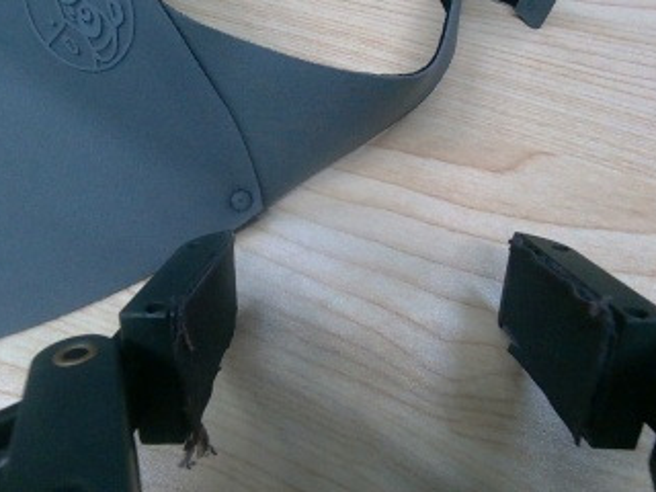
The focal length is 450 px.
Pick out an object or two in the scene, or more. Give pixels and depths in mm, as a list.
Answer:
- table (507, 154): 137 mm

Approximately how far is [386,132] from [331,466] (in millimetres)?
97

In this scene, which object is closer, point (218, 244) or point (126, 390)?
point (126, 390)

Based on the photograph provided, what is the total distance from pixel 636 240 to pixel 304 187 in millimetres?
95

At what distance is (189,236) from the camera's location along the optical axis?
4.93 inches

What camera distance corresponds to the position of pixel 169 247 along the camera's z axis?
0.416ft

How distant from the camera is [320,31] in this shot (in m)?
0.161

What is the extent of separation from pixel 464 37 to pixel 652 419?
138 millimetres

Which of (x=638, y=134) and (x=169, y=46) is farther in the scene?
(x=638, y=134)

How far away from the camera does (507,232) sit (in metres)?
0.125

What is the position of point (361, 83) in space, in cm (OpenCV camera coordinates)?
(0.8, -3.9, 10.6)

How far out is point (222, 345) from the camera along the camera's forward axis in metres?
0.088

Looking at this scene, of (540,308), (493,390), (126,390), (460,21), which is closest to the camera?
(126,390)

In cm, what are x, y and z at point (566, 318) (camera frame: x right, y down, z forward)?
(4.0, 1.2, 7.5)

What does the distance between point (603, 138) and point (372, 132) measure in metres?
0.075

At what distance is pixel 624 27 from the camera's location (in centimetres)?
16.3

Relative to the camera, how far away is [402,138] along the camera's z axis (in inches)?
5.51

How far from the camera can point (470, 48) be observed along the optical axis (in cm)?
15.8
